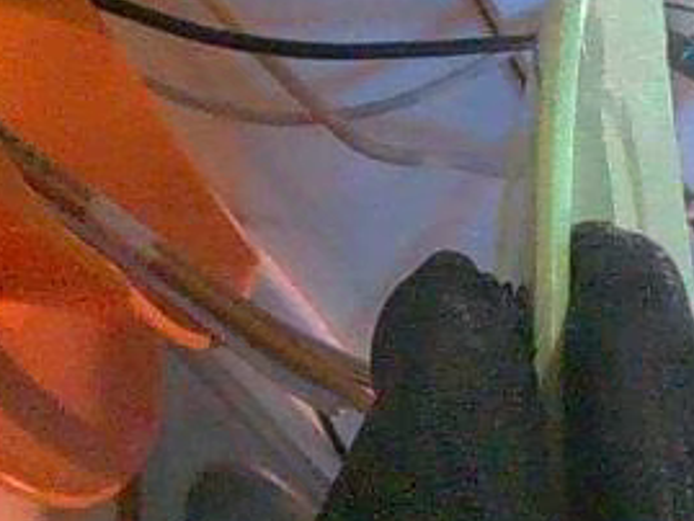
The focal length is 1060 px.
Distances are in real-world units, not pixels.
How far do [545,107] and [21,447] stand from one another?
229 millimetres

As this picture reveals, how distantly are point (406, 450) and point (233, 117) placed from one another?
43.1 cm

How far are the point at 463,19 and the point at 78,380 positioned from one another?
0.814 ft

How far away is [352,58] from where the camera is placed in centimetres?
41.9

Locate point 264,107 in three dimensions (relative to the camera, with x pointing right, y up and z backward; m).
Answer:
(-0.038, 0.071, -0.489)

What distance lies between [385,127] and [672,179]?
32.0cm

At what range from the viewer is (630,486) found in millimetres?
66

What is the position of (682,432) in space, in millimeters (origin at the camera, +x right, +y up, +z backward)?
(22, -12, -69)

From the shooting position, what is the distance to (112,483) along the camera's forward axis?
1.040ft

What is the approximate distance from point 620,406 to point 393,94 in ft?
1.415

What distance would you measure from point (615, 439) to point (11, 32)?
1.057ft

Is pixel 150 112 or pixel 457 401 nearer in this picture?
pixel 457 401

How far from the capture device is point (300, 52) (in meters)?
0.419

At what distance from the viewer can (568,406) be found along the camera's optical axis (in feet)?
0.260

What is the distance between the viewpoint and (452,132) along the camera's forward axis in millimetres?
513

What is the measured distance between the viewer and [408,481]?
66 millimetres

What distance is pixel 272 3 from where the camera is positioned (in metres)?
0.458

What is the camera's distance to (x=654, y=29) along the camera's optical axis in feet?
0.589

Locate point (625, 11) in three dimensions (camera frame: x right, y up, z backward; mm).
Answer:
(45, 40, -165)
